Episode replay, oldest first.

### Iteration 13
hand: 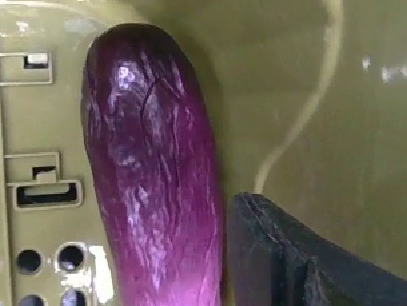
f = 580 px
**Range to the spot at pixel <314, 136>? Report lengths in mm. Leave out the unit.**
157

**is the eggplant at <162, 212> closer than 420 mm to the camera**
yes

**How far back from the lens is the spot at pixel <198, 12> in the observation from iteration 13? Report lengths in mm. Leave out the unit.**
175


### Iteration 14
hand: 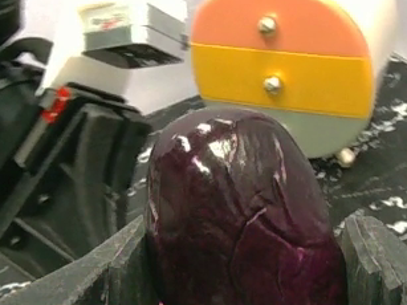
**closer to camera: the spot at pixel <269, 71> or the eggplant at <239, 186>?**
eggplant at <239, 186>

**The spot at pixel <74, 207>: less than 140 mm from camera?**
no

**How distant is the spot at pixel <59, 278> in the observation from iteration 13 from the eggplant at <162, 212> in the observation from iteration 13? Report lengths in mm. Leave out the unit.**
60

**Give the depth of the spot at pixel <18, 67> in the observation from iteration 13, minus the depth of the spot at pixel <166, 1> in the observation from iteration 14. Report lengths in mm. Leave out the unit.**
-113

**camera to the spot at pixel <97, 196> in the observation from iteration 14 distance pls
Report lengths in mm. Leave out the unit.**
322

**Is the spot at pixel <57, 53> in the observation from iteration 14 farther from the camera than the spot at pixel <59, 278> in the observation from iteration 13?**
yes

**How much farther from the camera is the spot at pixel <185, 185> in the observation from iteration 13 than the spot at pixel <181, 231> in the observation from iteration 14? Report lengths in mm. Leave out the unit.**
59

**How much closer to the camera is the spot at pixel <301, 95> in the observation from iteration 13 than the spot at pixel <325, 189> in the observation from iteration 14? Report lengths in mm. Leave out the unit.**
563

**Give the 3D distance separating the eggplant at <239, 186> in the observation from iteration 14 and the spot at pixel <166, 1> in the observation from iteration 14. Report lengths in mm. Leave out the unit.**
212

